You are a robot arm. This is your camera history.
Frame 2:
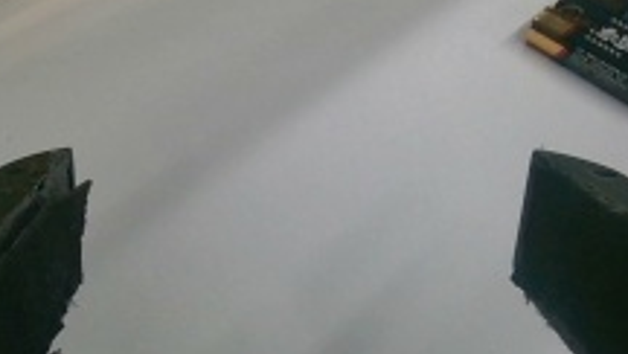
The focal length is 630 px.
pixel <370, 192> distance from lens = 204 mm
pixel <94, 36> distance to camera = 228 mm
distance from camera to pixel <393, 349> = 178 mm
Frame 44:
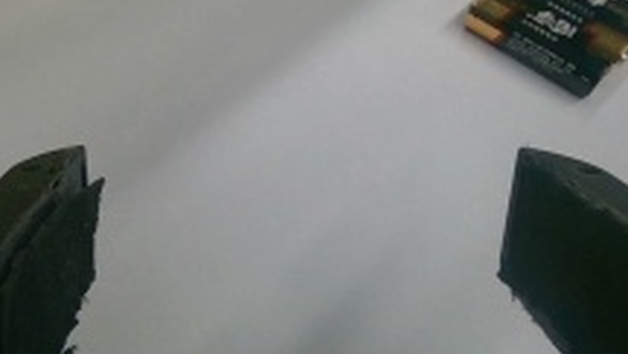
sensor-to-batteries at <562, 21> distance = 226 mm
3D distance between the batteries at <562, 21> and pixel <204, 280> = 151 mm
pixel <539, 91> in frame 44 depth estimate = 228 mm
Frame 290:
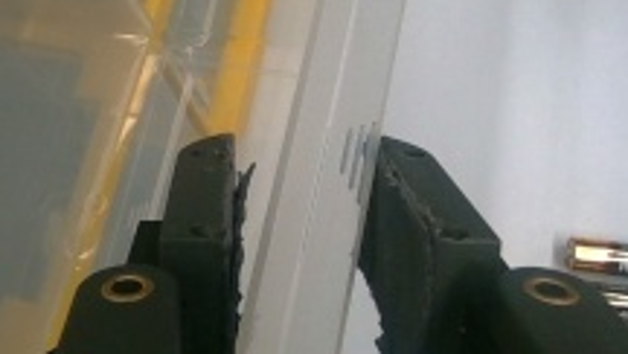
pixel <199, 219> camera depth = 81 mm
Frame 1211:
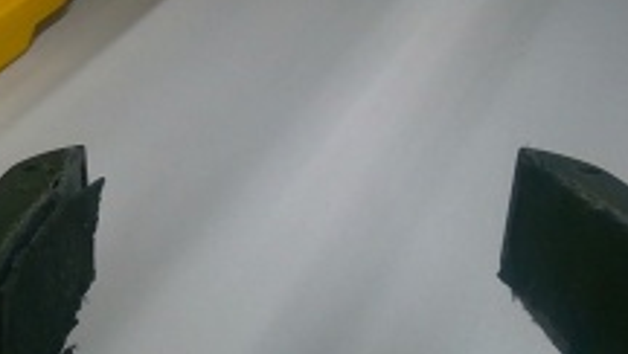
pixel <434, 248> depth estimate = 220 mm
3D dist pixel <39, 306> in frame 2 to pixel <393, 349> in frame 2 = 119 mm
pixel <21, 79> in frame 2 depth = 215 mm
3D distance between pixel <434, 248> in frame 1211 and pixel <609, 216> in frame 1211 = 137 mm
